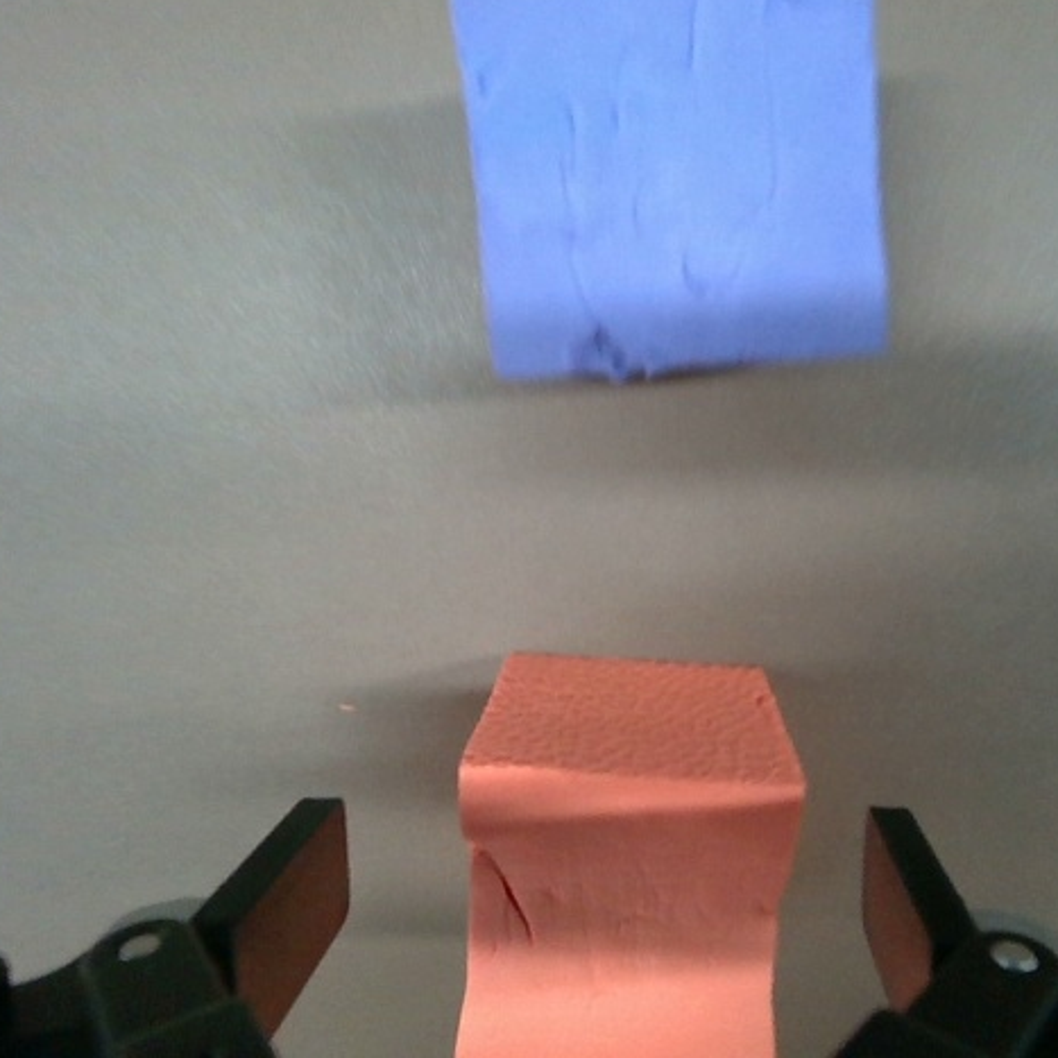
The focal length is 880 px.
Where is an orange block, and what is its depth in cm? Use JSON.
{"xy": [633, 877], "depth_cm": 14.9}
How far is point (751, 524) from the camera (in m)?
0.199
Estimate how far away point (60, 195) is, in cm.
18.2
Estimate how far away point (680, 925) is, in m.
0.151
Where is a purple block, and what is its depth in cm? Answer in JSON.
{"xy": [667, 164], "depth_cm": 12.9}
